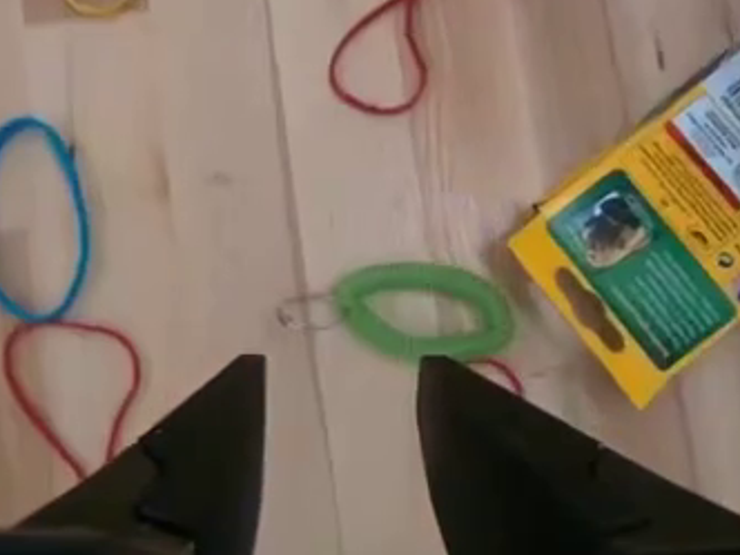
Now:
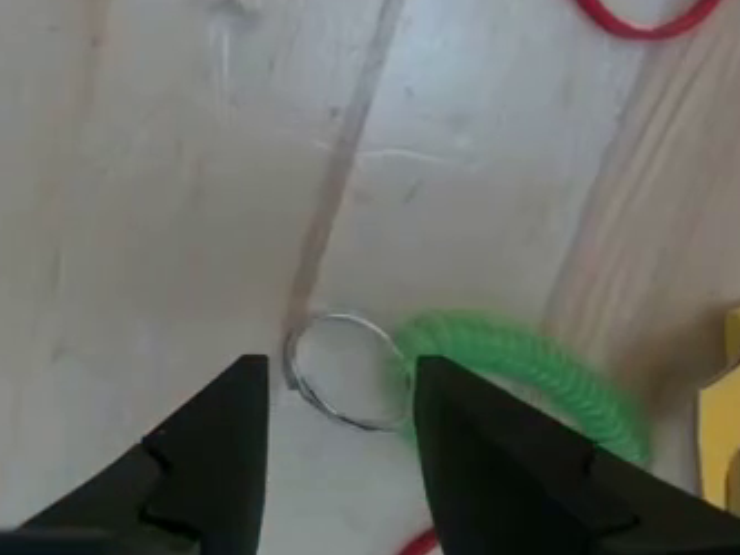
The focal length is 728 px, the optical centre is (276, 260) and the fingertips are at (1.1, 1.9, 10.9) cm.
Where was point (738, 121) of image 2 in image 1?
[473, 123]
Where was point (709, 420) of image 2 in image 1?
[524, 255]
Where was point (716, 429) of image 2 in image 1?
[534, 259]
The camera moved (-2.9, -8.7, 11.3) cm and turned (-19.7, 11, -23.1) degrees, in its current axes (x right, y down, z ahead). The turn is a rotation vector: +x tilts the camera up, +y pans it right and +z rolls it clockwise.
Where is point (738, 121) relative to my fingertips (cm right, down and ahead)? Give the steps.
Same point in image 1: (473, 123)
Lens distortion: small
Corrected for the turn = (473, 123) rotated by (19.7, -11, 23.1) degrees = (437, -75)
Disparity in x = 437 - 738 = -301 px
Pixels from centre = 437 - 276 = 161 px
Depth = (focal length * move right - pixels from centre * move ahead) / disparity = (728 * (-2.9) - 161 * 11.3) / (-301) = (-2111.2 - 1819.3) / (-301) = -3930.5 / (-301) = 13.1 cm
Right of the camera = (x - centre x) * depth / focal length = (738 - 276) * 13.1 / 728 = 8.3 cm
Down from the camera = (y - centre y) * depth / focal length = (121 - 260) * 13.1 / 728 = -2.5 cm
Offset = (right, down, depth) - fingertips = (8.3, -2.5, 13.1) - (1.1, 1.9, 10.9) = (7.2, -4.4, 2.2) cm
Would the fingertips close on that exact spot? no
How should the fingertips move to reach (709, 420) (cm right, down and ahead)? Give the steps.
Same point in image 1: (524, 255)
Lens distortion: small
Corrected for the turn = (524, 255) rotated by (19.7, -11, 23.1) degrees = (418, 79)
Disparity in y = 79 - 420 = -341 px
Pixels from centre = 79 - 260 = -181 px
Depth = (focal length * move down - pixels from centre * move ahead) / disparity = (728 * (-8.7) - (-181) * 11.3) / (-341) = (-6333.6 - (-2045.3)) / (-341) = -4288.3 / (-341) = 12.6 cm
Right of the camera = (x - centre x) * depth / focal length = (709 - 276) * 12.6 / 728 = 7.5 cm
Down from the camera = (y - centre y) * depth / focal length = (420 - 260) * 12.6 / 728 = 2.8 cm
Offset = (right, down, depth) - fingertips = (7.5, 2.8, 12.6) - (1.1, 1.9, 10.9) = (6.4, 0.9, 1.7) cm
Would the fingertips close on that exact spot? no
